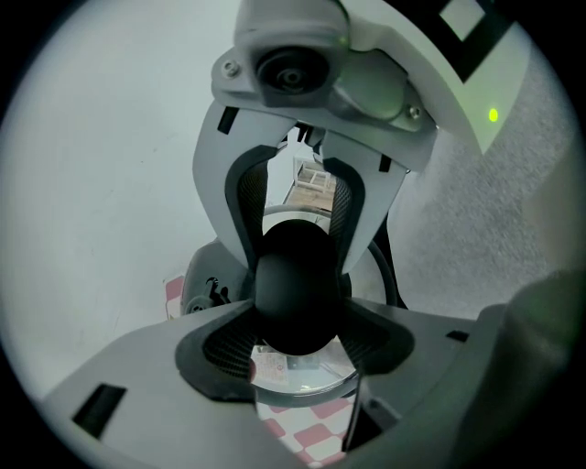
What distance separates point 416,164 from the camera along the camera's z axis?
6.2 cm

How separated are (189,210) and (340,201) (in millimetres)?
506

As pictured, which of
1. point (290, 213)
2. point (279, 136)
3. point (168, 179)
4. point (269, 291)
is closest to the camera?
point (279, 136)

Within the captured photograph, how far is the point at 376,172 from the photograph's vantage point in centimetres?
7.1

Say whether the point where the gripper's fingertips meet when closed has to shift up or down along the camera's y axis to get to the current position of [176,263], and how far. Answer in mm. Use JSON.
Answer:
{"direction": "down", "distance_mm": 54}

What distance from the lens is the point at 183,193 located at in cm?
37.0

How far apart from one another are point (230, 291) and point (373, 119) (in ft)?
0.493

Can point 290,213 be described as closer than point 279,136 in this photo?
No

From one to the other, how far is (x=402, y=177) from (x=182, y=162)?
521 mm

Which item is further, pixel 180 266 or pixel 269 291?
pixel 180 266

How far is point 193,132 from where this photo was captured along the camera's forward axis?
1.069 ft

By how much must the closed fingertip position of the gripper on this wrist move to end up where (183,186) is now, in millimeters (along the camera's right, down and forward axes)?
(-363, -203, 253)

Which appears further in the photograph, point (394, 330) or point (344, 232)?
point (344, 232)

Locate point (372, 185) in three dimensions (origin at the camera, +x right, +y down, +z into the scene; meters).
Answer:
(0.048, -0.029, 0.076)

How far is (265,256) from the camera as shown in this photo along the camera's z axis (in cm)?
9.5

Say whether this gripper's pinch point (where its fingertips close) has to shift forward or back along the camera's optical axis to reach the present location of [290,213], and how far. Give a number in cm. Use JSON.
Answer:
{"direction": "forward", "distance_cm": 6.9}

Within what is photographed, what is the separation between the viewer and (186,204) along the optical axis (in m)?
0.392

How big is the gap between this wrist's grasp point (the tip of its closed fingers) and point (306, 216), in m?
0.101

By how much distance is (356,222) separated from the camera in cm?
9.2

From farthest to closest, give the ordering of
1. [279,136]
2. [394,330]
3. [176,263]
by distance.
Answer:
[176,263]
[279,136]
[394,330]

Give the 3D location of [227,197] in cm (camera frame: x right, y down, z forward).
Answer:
(-4.3, -2.3, 8.3)

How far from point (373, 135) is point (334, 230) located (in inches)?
2.68

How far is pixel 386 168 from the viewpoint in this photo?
71 millimetres

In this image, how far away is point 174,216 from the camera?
0.357 meters

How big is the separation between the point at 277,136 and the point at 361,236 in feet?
0.282

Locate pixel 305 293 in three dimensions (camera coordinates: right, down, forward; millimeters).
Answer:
(7, 38, 82)

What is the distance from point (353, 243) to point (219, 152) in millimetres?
108
